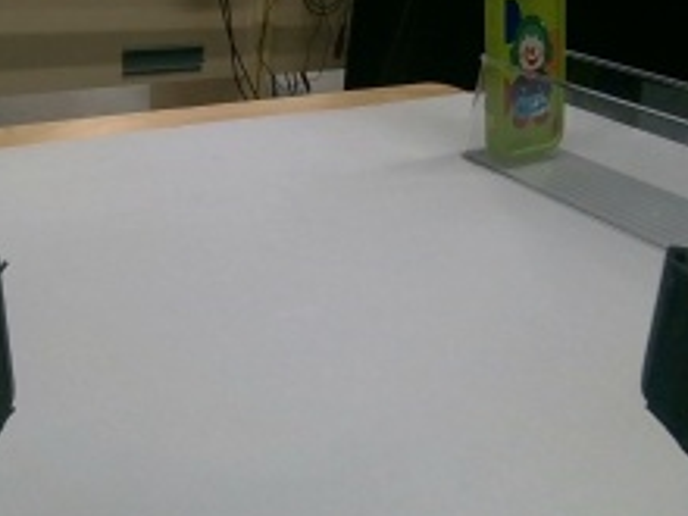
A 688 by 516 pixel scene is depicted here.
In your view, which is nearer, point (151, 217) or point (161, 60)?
point (151, 217)

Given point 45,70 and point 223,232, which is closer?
point 223,232

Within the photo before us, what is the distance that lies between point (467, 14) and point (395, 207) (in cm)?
111.4

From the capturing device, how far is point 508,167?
0.479m

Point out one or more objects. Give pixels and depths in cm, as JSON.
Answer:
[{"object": "case", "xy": [526, 45], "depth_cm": 48.5}]

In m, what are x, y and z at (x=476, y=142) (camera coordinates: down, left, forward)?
(-0.082, -0.092, 0.493)

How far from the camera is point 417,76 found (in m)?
1.537

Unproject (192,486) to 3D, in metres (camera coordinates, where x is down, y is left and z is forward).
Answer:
(0.069, 0.046, 0.204)

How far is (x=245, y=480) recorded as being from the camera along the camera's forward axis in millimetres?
210

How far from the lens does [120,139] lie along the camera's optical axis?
44.2 centimetres

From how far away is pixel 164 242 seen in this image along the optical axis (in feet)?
1.082

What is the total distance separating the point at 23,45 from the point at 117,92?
246mm

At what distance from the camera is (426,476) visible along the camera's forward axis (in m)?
0.225

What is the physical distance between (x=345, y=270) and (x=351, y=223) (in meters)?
0.052

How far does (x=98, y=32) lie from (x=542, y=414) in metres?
1.432

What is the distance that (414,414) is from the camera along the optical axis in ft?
0.823

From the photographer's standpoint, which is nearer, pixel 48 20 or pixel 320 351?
pixel 320 351

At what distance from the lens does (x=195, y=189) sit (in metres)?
0.391
